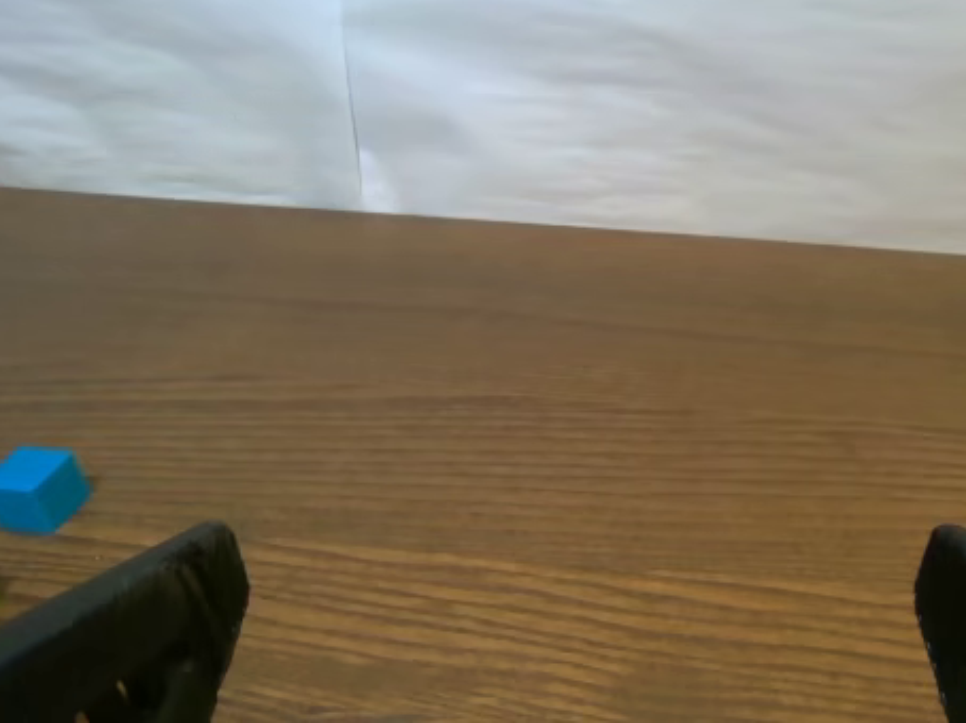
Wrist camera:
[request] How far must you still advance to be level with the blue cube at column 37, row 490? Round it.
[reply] 6 in
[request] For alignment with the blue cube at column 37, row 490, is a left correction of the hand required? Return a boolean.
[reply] true
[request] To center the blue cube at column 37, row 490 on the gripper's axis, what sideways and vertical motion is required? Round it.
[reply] 9 in left / 5 in down
